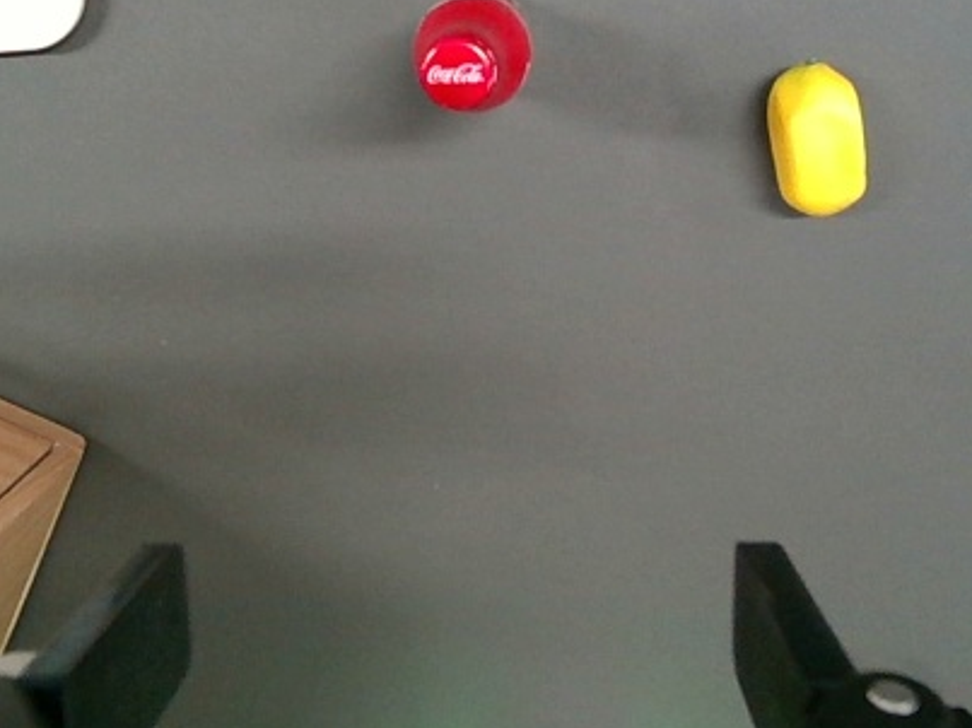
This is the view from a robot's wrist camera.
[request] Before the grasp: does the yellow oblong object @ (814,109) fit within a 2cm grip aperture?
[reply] No
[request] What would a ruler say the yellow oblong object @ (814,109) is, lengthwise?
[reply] 7.9cm, roughly.
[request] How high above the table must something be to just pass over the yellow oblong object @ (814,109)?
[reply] It reaches 4.6cm.
